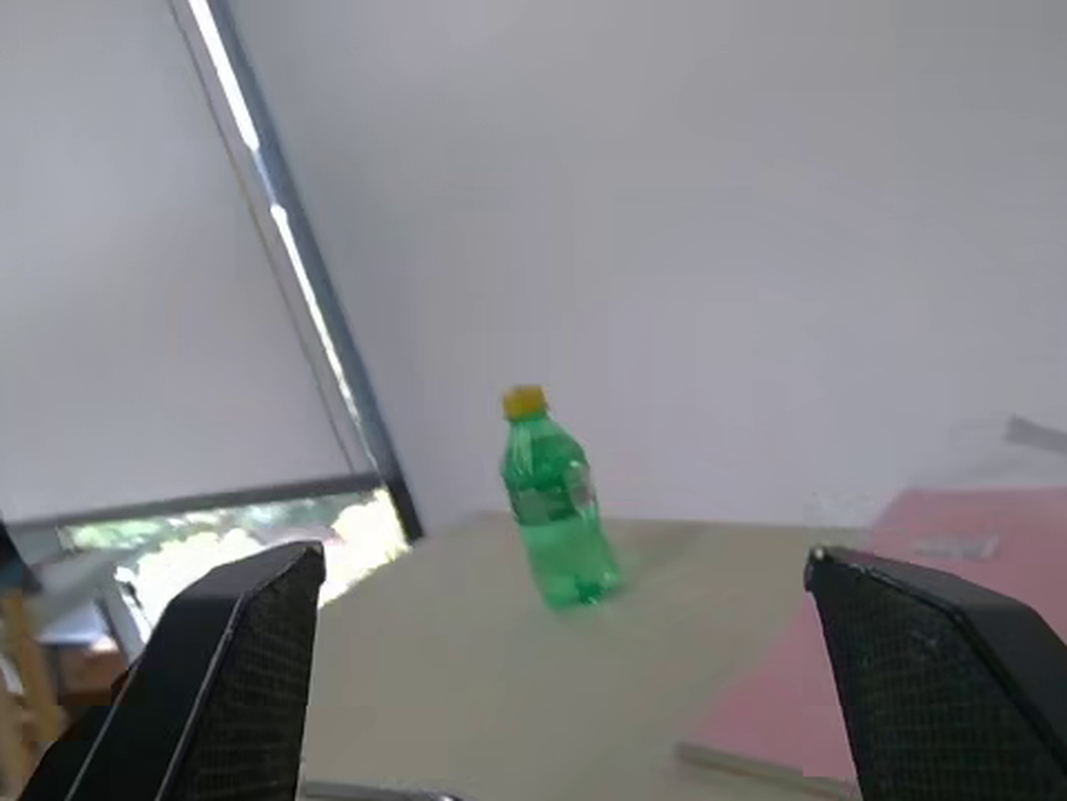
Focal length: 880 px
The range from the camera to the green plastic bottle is 633 millimeters.
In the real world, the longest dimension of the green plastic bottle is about 165 millimeters.
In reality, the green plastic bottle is 60 millimeters wide.
